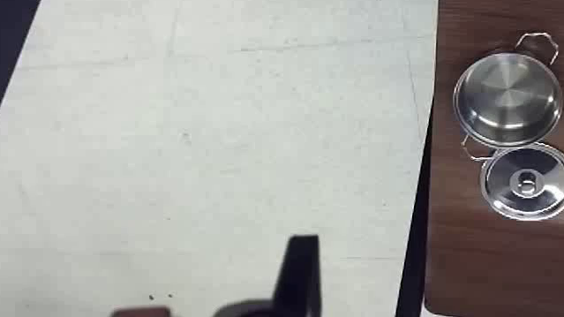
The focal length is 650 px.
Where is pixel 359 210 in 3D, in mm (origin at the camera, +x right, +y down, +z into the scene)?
(227, 152, 1871)

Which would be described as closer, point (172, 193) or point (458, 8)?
point (458, 8)

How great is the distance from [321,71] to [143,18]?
49.4cm

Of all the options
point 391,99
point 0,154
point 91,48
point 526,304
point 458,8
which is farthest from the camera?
point 0,154

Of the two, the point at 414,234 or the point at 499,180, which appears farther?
the point at 414,234

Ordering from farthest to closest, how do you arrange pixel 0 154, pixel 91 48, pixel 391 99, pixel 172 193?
pixel 0 154, pixel 172 193, pixel 91 48, pixel 391 99

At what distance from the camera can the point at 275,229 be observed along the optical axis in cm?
202.9

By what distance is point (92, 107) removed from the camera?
203.2 cm

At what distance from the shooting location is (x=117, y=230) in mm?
2301

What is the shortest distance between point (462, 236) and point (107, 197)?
5.491ft

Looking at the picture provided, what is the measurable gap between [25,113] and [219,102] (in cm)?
67.4

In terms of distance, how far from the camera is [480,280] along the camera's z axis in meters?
0.763

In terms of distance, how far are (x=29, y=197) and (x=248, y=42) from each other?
109.4cm

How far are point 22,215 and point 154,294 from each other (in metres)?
0.525

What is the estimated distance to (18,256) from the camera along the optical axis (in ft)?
8.488

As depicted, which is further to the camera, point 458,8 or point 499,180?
point 499,180

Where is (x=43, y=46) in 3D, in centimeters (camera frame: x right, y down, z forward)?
(-65.4, -31.2, 197.8)

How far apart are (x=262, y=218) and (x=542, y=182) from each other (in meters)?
1.416

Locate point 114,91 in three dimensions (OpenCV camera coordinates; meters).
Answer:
(-0.466, -0.189, 1.966)

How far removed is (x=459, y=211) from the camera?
72.6 cm

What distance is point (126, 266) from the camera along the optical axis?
2395 millimetres

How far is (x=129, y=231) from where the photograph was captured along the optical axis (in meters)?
2.285

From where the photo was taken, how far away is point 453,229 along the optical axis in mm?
742
